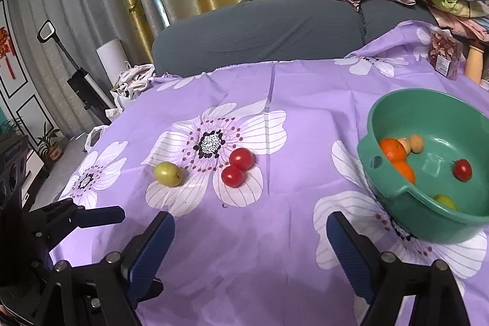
Input: If the bright red tomato at (241, 158) were knocked directly away from the green fruit at (167, 173), would it slide toward the right or left edge of the picture?
Output: Right.
Input: Which way do you tap the green fruit at (167, 173), left or right in this view, to open the gap between it and the bright red tomato at (241, 158)?
Output: Left.
